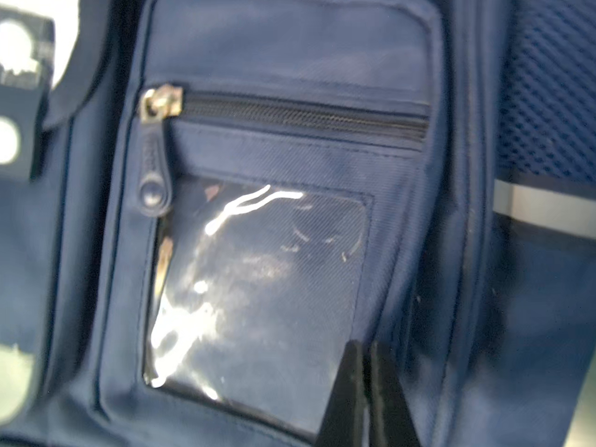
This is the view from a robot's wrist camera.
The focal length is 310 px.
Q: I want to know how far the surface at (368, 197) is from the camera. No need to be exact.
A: It's 4 inches away.
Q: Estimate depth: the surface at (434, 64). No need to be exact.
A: Estimated at 3 inches.
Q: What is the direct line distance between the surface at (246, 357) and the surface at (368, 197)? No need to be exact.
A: My estimate is 3 inches.
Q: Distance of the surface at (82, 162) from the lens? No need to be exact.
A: About 5 inches from the camera.
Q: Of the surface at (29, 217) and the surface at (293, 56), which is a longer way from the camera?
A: The surface at (29, 217), I'd say.
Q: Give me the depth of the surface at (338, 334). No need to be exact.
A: Looks like 4 inches.
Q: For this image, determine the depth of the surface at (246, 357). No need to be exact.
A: I'd say 5 inches.
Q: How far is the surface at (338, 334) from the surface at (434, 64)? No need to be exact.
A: Approximately 3 inches.
